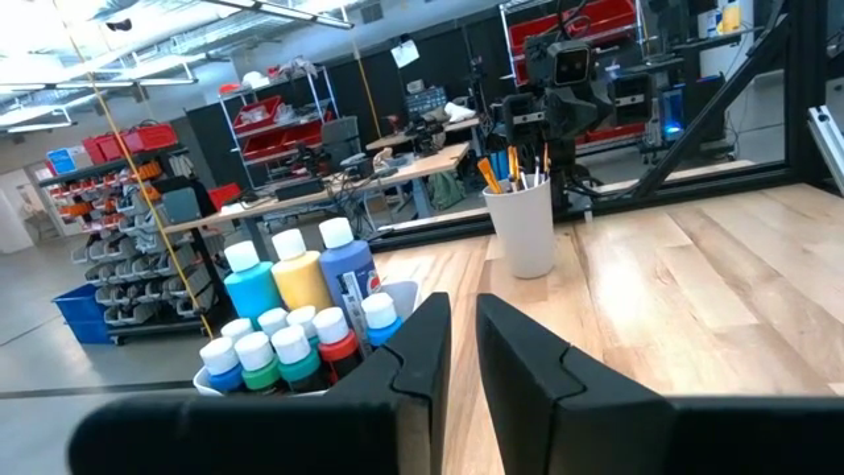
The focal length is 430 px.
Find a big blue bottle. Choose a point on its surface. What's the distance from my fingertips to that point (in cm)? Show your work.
Where the fingertips would meet: at (465, 316), depth ~ 11.0 cm
Big blue bottle: at (251, 284), depth ~ 40.4 cm
Forward = object depth - fingertip depth = 40.4 - 11.0 = 29.4 cm
Right of the fingertips ~ -17.6 cm
Down from the fingertips ~ 2.2 cm
Distance = sqrt(forward**2 + right**2 + down**2) = sqrt(29.4**2 + (-17.6)**2 + 2.2**2) = 34.3 cm
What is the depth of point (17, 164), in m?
4.57
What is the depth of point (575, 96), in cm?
55.3
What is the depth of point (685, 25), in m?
3.52
